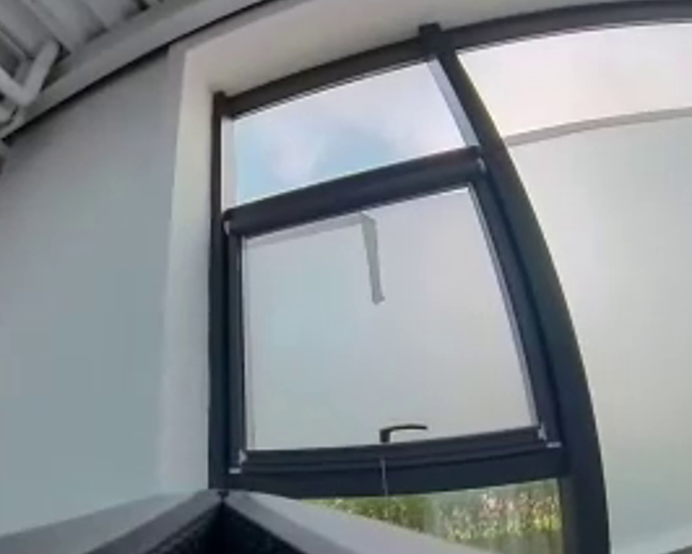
pixel (287, 401) depth value = 1087 mm
pixel (362, 219) distance from viewpoint = 1284 mm
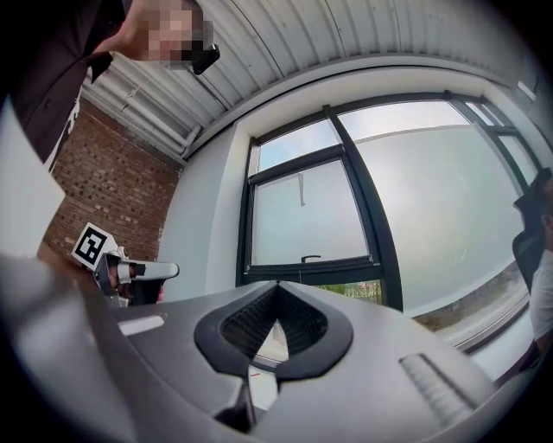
pixel (320, 136) depth value = 1119 mm
pixel (301, 117) distance from viewpoint = 1213 mm
